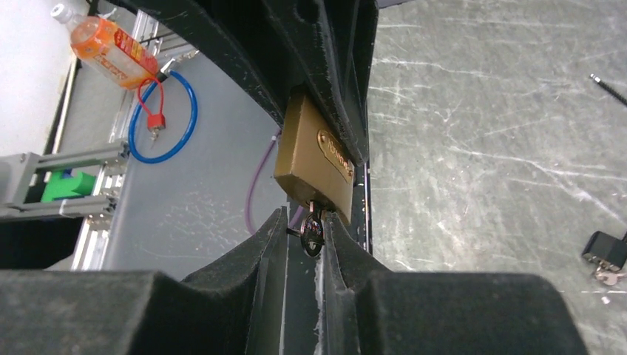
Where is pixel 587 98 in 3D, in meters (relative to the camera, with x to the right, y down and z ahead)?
(0.363, -0.105, 0.430)

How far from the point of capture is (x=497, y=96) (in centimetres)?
47.2

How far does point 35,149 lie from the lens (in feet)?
7.00

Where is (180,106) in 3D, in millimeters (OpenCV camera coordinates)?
(-294, -148, 678)

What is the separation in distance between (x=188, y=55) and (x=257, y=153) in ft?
1.13

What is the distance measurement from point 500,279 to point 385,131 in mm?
492

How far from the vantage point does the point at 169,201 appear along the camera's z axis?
23.55 inches

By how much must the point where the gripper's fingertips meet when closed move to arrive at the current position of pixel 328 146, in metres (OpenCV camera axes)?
(0.010, -0.031, -0.008)

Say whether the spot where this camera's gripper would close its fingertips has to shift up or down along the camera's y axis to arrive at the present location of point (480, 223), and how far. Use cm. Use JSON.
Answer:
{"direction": "down", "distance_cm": 4.4}

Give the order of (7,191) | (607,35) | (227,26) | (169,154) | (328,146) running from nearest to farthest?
(227,26), (328,146), (607,35), (169,154), (7,191)

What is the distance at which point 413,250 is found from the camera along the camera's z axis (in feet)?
1.42

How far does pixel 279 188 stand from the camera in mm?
529

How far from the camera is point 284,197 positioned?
20.51 inches

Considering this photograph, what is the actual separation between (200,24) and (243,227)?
44.2 cm

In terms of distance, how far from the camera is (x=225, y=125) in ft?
2.04

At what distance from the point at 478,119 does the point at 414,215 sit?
17.2cm

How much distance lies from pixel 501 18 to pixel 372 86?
0.23 m

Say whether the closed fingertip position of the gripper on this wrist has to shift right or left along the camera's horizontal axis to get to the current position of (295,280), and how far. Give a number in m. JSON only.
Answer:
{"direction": "left", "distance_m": 0.029}

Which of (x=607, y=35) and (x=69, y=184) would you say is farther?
(x=69, y=184)

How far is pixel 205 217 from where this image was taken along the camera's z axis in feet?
1.83

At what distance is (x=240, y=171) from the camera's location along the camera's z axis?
22.37 inches

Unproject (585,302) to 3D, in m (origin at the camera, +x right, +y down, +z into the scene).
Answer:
(0.297, 0.140, 0.354)

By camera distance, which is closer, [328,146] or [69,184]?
[328,146]

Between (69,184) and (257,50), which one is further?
(69,184)

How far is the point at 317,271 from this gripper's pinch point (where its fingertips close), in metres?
0.33

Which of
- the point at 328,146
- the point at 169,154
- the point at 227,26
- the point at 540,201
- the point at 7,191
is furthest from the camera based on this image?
the point at 7,191

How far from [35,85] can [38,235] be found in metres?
2.01
